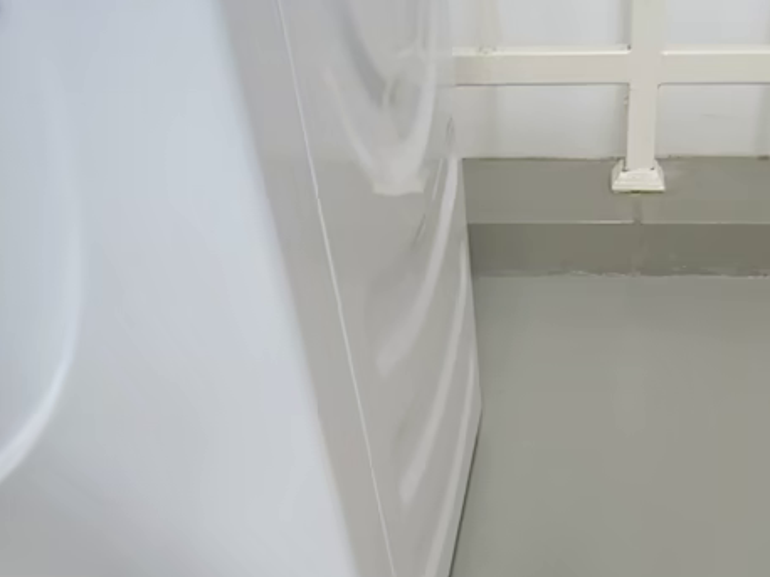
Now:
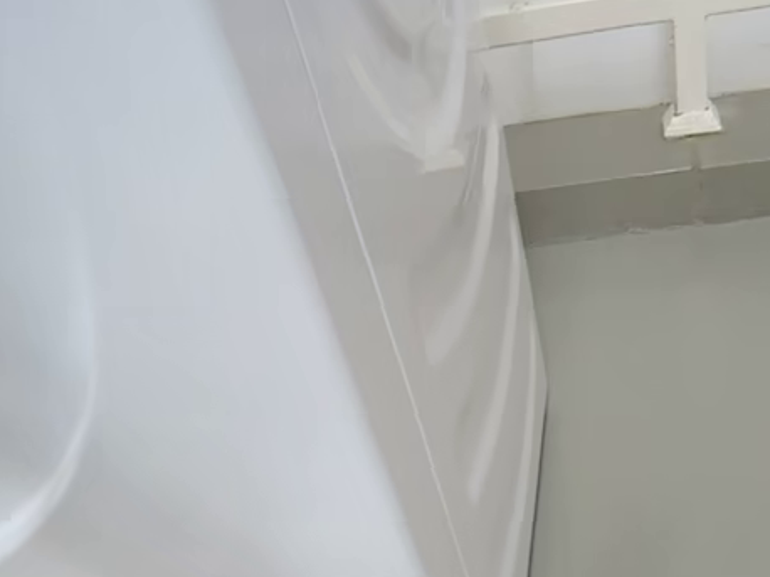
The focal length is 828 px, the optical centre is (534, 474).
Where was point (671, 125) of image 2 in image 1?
[619, 179]
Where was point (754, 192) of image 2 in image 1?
[689, 250]
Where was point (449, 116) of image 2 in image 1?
[416, 148]
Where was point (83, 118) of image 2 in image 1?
[99, 127]
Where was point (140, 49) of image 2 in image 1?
[160, 78]
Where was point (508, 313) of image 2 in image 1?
[451, 337]
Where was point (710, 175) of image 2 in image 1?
[650, 230]
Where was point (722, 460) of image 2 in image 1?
[636, 493]
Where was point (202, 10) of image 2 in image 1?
[220, 54]
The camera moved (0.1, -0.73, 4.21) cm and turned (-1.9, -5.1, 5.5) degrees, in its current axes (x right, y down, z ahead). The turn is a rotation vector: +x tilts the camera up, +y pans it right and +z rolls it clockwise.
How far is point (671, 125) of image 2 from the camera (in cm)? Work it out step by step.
In image 1: (619, 179)
Lens distortion: small
With the camera's turn undone = (619, 179) rotated by (1.9, 5.1, -5.5) degrees = (665, 133)
Shift in y = 133 − 125 = 8 px, too small to triangulate
Depth ≈ 98.4 cm
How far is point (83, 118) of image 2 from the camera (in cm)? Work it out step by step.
In image 1: (99, 127)
Lens distortion: too large to triangulate
Depth ≈ 23.9 cm
